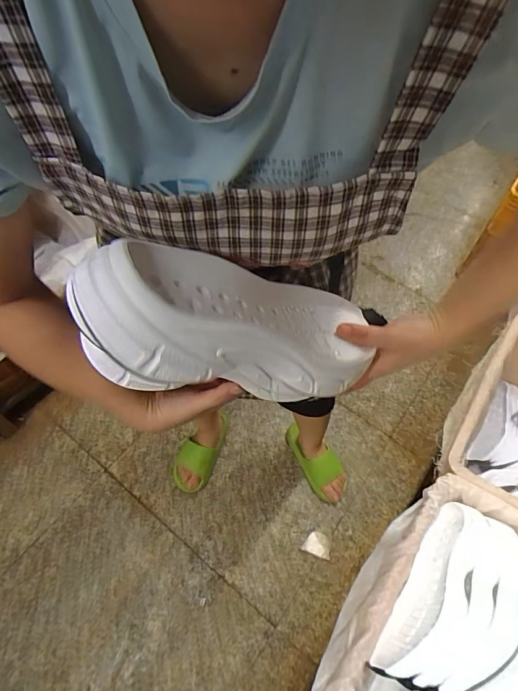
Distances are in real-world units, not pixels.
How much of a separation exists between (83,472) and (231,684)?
636 mm

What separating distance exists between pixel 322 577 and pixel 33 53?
1147 millimetres

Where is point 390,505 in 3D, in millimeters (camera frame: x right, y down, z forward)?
(375, 454, 1139)

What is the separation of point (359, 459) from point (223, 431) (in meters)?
0.42

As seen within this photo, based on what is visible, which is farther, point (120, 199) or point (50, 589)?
point (50, 589)

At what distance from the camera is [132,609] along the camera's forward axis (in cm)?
97.4

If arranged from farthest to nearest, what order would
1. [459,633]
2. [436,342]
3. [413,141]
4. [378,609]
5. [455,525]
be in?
[455,525] > [378,609] > [459,633] > [436,342] > [413,141]

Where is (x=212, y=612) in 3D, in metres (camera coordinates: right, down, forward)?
(-0.113, 0.656, 0.983)

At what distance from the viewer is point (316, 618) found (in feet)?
3.22

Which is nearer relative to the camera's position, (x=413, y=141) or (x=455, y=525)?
(x=413, y=141)

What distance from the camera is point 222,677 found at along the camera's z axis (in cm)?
91.3

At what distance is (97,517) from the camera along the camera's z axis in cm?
107.8

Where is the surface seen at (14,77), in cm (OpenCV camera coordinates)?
(-12.3, -13.5, 20.2)

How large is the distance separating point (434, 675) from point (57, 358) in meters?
0.60

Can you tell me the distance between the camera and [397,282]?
5.302 feet

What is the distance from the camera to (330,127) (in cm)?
23.3

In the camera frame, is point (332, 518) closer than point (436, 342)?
No

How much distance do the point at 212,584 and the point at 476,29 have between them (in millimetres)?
1139

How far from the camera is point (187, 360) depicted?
24.8cm

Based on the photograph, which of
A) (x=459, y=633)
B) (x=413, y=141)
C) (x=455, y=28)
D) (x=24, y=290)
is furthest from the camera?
(x=459, y=633)

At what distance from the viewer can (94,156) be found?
0.809ft

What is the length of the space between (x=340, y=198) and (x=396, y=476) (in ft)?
3.63

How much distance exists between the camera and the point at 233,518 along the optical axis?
1092 millimetres
